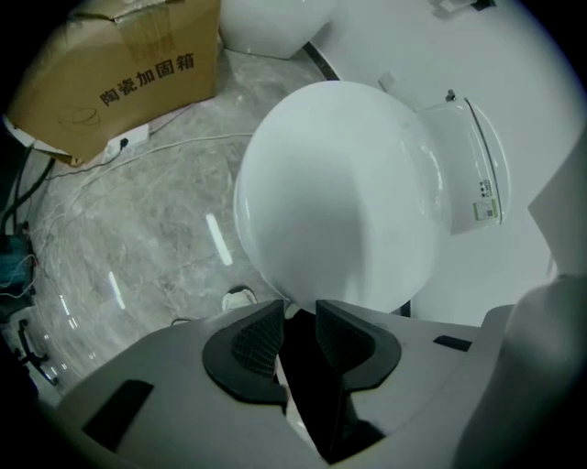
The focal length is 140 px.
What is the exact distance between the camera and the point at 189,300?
0.405 metres

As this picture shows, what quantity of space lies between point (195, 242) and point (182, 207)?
135 mm

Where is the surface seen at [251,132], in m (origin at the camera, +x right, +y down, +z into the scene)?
(-0.197, -0.439, 0.505)

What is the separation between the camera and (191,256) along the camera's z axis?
41.8 cm

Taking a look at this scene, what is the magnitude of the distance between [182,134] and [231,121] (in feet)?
0.690

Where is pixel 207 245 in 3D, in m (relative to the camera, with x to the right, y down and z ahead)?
(-0.318, 0.039, 0.443)

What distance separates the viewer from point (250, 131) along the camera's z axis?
503 millimetres

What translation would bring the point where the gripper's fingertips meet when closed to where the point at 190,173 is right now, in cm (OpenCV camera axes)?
(-40.5, -27.8, 30.7)

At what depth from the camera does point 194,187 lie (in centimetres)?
42.5

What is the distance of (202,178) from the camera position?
1.429 ft

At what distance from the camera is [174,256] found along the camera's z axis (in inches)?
15.54

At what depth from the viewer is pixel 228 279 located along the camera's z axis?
1.530 ft

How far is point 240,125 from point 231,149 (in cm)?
13.1

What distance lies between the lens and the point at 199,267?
428 mm

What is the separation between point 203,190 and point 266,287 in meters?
0.438

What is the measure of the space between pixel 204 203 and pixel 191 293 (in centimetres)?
33.2

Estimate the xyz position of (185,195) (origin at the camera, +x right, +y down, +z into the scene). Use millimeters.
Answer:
(-403, -139, 413)

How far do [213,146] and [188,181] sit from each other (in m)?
0.173

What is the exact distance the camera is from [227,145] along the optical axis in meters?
0.467
